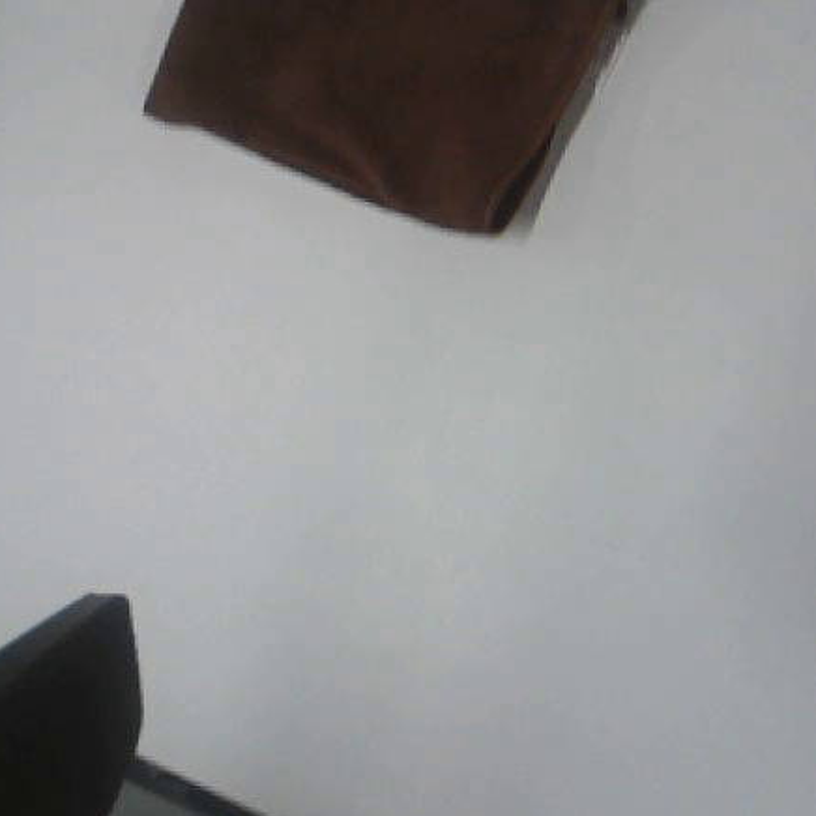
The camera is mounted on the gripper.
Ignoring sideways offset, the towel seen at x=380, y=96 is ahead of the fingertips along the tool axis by 29.3 centimeters.
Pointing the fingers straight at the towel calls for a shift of 3.5 centimeters to the left and 5.8 centimeters up.
